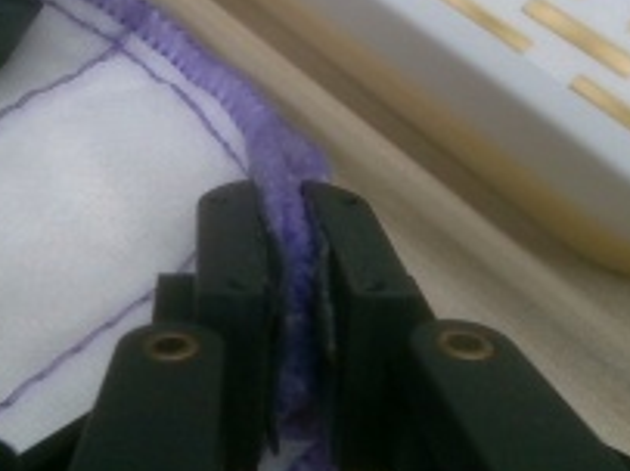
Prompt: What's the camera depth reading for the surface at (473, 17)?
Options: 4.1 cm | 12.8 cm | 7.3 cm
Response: 12.8 cm

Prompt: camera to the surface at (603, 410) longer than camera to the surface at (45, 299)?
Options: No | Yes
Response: Yes

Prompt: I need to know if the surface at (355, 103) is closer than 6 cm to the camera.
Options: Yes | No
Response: No

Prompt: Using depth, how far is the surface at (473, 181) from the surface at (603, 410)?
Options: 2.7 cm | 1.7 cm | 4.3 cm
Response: 4.3 cm

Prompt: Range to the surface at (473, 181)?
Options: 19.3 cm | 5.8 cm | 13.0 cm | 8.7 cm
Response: 13.0 cm

